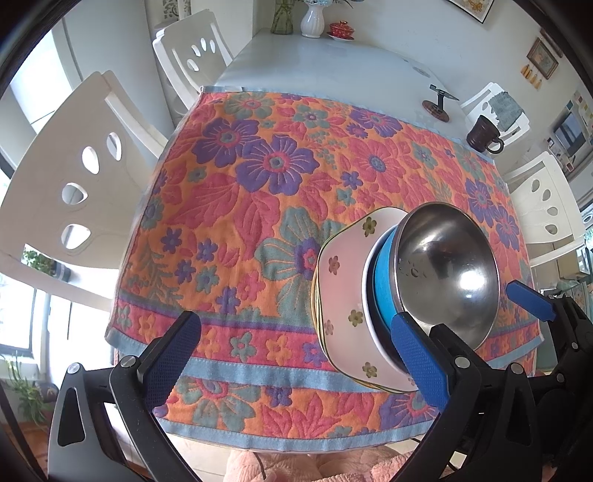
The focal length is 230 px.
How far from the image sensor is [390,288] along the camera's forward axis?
0.128m

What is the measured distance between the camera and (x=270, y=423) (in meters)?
0.187

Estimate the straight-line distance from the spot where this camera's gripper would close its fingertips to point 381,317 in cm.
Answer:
5.9

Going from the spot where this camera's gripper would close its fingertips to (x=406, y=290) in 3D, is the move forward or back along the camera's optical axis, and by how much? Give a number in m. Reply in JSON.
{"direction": "forward", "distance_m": 0.048}

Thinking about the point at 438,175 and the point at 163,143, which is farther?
the point at 163,143

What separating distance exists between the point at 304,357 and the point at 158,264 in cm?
19.5

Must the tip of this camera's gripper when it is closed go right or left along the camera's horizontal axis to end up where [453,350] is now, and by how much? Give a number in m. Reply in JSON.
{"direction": "right", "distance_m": 0.067}

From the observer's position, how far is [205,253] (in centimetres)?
24.6

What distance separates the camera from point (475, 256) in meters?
0.157

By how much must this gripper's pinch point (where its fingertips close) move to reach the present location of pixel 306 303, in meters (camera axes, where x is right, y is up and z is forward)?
(0.013, -0.025, 0.107)

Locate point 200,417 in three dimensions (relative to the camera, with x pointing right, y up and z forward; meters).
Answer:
(-0.101, -0.184, 0.180)

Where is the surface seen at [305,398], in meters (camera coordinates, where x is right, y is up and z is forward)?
(0.011, -0.156, 0.199)

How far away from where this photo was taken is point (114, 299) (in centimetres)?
20.8

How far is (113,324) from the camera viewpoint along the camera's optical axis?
19.5 centimetres

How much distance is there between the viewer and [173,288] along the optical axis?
226mm

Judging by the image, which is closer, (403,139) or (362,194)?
(362,194)

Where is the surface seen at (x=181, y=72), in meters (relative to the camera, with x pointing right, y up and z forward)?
(-0.266, 0.415, 0.370)

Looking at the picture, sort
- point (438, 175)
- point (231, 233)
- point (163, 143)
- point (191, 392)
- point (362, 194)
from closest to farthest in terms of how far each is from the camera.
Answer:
point (191, 392), point (231, 233), point (362, 194), point (438, 175), point (163, 143)

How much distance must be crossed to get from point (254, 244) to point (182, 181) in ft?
0.460

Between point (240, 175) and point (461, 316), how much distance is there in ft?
0.994

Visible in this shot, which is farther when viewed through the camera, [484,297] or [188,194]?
[188,194]

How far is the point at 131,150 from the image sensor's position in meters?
0.320

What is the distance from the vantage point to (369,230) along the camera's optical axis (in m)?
0.238

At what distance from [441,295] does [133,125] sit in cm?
53.9

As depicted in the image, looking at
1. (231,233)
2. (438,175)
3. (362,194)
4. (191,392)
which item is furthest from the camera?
(438,175)

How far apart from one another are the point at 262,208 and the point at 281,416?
0.243 metres

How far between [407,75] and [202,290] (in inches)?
35.50
